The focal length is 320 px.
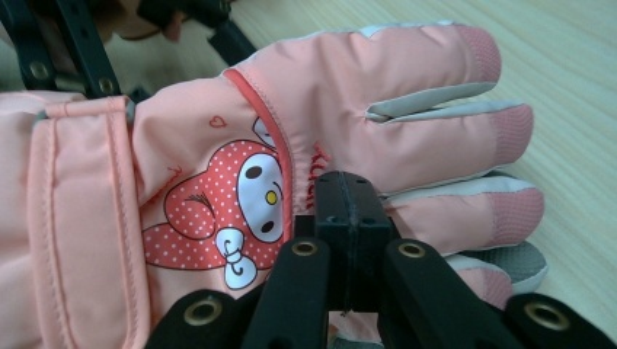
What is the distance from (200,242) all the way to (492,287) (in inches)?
3.43

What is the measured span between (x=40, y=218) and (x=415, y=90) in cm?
10.7

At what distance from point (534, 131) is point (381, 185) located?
5.14 inches

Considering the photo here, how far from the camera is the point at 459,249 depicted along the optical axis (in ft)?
0.321

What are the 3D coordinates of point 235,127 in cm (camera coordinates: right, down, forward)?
(-2.1, -1.4, 9.1)

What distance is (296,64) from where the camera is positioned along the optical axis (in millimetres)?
90

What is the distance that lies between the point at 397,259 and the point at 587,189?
0.149m

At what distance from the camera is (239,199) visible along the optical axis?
3.66 inches

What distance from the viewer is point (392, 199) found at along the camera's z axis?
10.1 centimetres

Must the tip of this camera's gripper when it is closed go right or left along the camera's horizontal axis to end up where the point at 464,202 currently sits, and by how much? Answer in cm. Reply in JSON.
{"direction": "right", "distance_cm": 3.9}

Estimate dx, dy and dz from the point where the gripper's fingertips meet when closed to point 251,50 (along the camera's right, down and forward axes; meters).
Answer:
(-0.043, -0.082, 0.079)

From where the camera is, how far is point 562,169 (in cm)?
16.2

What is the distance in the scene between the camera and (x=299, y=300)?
5.5 centimetres

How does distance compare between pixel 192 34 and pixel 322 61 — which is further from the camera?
pixel 192 34

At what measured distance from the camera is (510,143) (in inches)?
3.81

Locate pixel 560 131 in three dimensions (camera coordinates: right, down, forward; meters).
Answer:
(0.139, -0.024, 0.173)

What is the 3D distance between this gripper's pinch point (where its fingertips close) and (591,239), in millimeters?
126

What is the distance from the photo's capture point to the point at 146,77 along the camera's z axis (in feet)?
0.822

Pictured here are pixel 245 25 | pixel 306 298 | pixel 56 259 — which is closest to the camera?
pixel 306 298

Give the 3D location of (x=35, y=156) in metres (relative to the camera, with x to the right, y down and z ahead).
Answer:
(-0.070, -0.005, 0.081)

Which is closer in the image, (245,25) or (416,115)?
(416,115)

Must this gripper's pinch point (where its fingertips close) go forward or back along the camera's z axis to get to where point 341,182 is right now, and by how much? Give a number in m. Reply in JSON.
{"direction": "back", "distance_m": 0.019}

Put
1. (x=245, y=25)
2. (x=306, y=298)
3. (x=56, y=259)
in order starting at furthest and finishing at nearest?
(x=245, y=25), (x=56, y=259), (x=306, y=298)

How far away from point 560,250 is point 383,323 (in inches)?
4.68

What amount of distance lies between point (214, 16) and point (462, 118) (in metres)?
0.150

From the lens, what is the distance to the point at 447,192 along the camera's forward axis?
10.1cm

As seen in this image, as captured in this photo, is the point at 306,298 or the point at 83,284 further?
the point at 83,284
